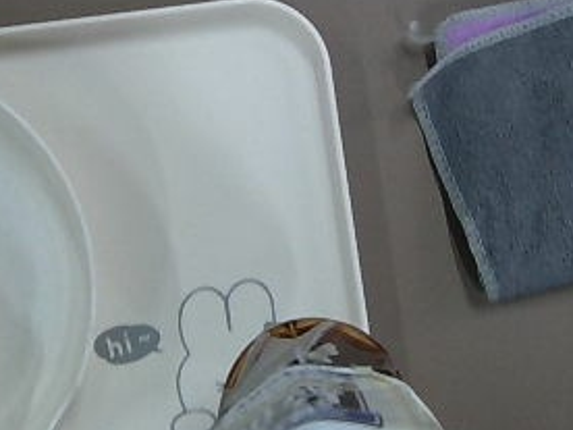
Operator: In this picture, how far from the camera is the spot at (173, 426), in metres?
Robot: 0.428 metres from the camera.
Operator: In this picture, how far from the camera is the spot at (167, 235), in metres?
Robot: 0.426 metres from the camera.
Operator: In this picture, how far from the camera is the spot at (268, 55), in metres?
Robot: 0.427 metres from the camera.
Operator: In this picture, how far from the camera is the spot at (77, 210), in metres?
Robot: 0.396 metres from the camera.
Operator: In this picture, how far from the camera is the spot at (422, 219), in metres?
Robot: 0.435 metres from the camera.
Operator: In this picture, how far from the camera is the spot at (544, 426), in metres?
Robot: 0.439 metres from the camera.
